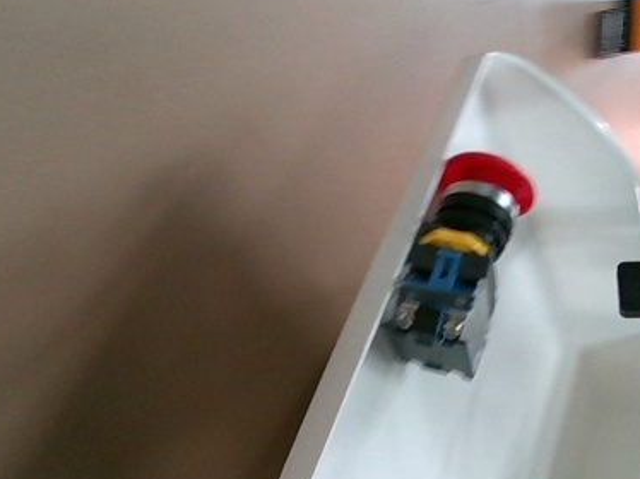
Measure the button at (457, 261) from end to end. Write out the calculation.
Actual size: about 9.2 cm
Edges: (421, 364), (494, 156)
Apparent size = sqrt((494 - 421)^2 + (364 - 156)^2) = 220 px
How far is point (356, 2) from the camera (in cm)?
44.1
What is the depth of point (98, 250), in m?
0.301
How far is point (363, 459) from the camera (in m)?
0.283
